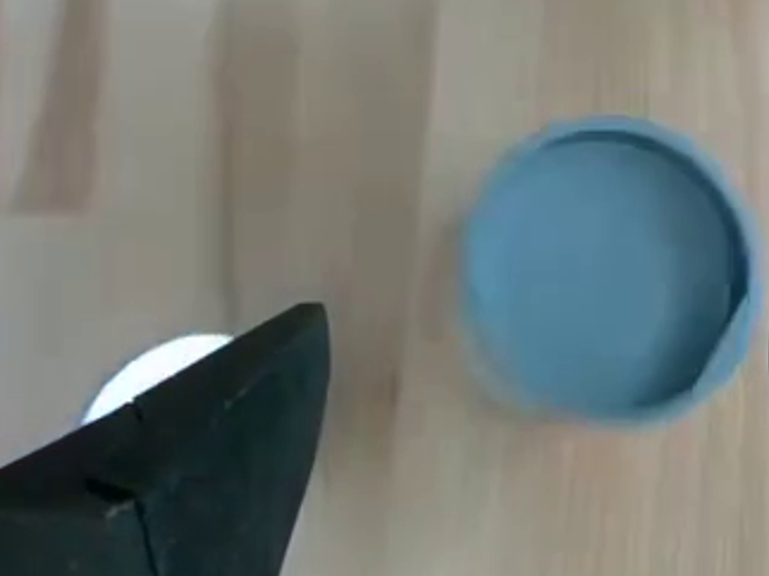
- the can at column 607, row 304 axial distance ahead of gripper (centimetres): 5.0
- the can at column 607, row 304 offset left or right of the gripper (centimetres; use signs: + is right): 1.3
